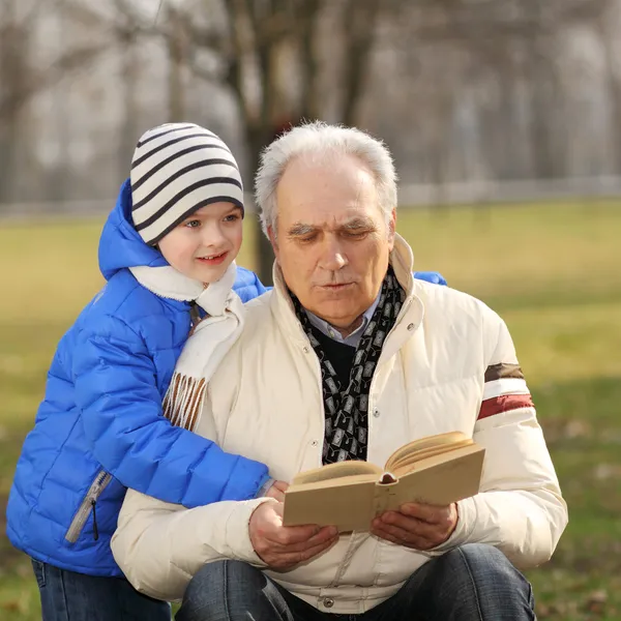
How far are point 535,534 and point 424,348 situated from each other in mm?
587

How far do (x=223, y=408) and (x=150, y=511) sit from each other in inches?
13.0

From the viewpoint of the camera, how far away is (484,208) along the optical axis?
7561 centimetres

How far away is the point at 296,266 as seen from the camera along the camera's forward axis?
18.6 feet

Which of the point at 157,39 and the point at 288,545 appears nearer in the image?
the point at 288,545

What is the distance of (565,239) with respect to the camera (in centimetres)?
4754

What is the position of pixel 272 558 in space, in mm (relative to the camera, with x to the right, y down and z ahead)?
(-86, 567, 5107)

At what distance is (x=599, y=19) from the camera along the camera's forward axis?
26.3 metres

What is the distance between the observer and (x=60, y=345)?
5936mm

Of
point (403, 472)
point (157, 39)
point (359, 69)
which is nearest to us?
point (403, 472)

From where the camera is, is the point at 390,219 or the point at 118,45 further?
the point at 118,45

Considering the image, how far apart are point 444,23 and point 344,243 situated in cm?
1787

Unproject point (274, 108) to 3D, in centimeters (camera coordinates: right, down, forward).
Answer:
(-31, -176, 1945)

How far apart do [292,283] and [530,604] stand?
1099mm

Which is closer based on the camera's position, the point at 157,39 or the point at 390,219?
the point at 390,219

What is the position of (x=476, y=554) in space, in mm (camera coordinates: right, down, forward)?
(382, 561, 5131)

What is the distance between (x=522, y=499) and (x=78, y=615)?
1.35m

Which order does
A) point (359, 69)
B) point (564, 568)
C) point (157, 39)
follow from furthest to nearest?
point (359, 69), point (157, 39), point (564, 568)

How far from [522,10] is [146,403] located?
64.1 feet

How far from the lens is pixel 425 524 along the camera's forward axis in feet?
16.6

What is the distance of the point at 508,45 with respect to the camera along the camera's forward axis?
25.8m

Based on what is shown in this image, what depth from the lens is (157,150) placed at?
6074 millimetres

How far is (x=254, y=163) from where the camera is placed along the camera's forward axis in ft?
66.2
